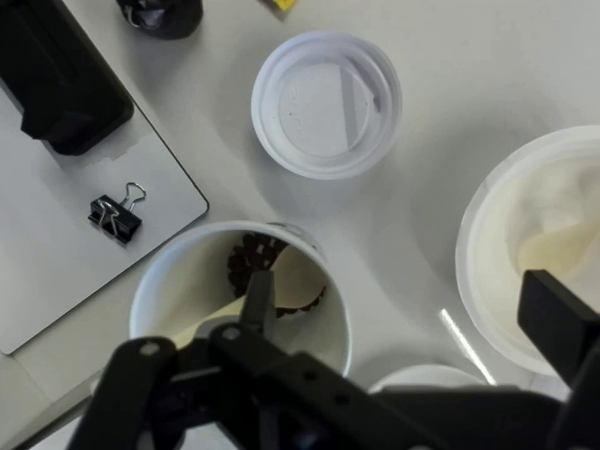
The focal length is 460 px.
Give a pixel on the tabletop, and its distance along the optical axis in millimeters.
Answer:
(411, 194), 324 millimeters

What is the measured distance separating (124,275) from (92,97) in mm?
128

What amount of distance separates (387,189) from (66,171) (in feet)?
0.761

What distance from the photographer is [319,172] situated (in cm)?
30.1

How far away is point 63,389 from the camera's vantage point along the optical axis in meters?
0.362

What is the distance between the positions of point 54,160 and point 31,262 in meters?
0.079

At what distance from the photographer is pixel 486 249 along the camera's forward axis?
305 mm

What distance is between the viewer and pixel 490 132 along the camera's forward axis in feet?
1.030

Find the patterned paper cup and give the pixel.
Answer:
(204, 279)

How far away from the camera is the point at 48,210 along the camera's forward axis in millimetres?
342

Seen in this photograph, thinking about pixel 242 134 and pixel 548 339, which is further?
pixel 242 134

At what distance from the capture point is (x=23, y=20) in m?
0.310

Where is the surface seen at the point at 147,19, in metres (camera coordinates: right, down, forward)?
(-0.091, -0.123, 0.277)

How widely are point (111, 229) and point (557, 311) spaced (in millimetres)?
294

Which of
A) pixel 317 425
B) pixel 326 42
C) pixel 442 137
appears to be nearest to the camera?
pixel 317 425

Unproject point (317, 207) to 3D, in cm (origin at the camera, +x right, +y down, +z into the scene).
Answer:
(1.3, -1.2, 33.1)

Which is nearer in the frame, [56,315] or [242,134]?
[242,134]

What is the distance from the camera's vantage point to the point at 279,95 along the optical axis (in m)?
0.306

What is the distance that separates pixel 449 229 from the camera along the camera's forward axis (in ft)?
1.063
